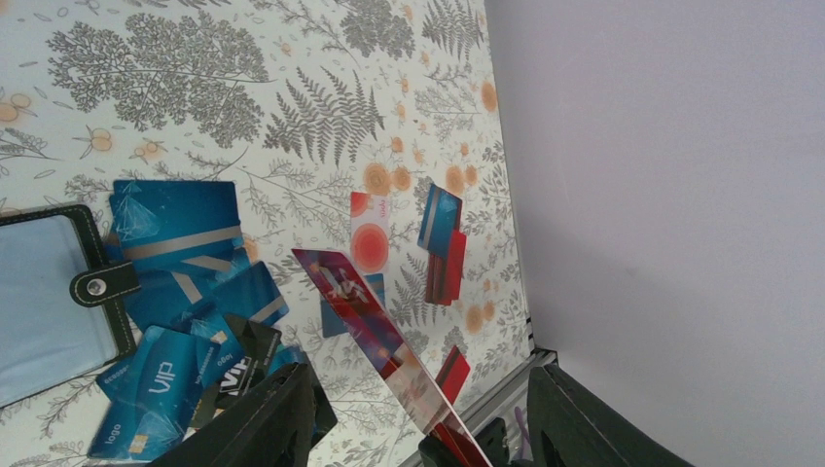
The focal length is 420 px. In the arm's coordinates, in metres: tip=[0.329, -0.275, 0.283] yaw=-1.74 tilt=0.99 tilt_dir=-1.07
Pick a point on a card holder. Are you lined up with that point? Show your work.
Card holder: at (64, 321)
Where the gripper would land if lowered straight down: (107, 317)
Error right in the picture ≈ -0.022 m
Error up in the picture ≈ -0.001 m
Picture right, in the arm's axes = (cos(yaw), sin(yaw)) = (cos(-1.74), sin(-1.74)) = (-0.168, -0.986)
Picture up, in the arm's axes = (-sin(yaw), cos(yaw)) = (0.986, -0.168)
Move = error right · picture right + error up · picture up = -0.022 · (-0.168, -0.986) + (-0.001) · (0.986, -0.168) = (0.003, 0.022) m
Target = tip + move = (0.329, -0.275) + (0.003, 0.022) = (0.332, -0.253) m
Length of the move = √(0.003² + 0.022²) = 0.022 m
Lined up (within 0.02 m)? 0.022 ≥ 0.02, so no
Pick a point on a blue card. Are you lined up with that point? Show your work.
Blue card: at (150, 413)
Where the gripper would land if lowered straight down: (107, 317)
Error right in the picture ≈ 0.030 m
Error up in the picture ≈ -0.068 m
Picture right, in the arm's axes = (cos(yaw), sin(yaw)) = (cos(-1.74), sin(-1.74)) = (-0.168, -0.986)
Picture up, in the arm's axes = (-sin(yaw), cos(yaw)) = (0.986, -0.168)
Move = error right · picture right + error up · picture up = 0.030 · (-0.168, -0.986) + (-0.068) · (0.986, -0.168) = (-0.072, -0.018) m
Target = tip + move = (0.329, -0.275) + (-0.072, -0.018) = (0.257, -0.293) m
Length of the move = √((-0.072)² + (-0.018)²) = 0.074 m
Lined up (within 0.02 m)? 0.074 ≥ 0.02, so no
